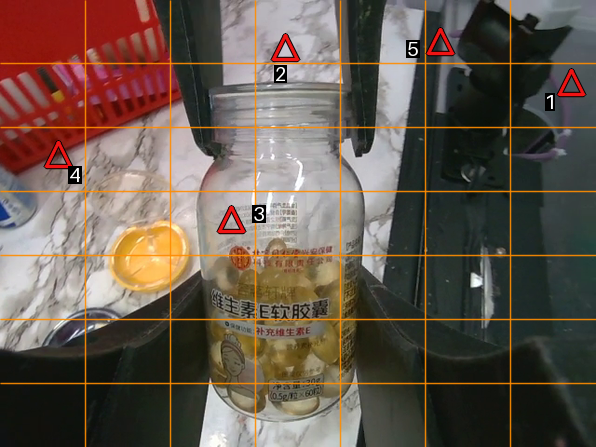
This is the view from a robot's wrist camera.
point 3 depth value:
97mm
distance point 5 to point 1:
192mm
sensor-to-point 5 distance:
556mm
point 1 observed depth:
506mm
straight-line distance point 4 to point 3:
429mm
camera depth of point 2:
535mm
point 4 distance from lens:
422mm
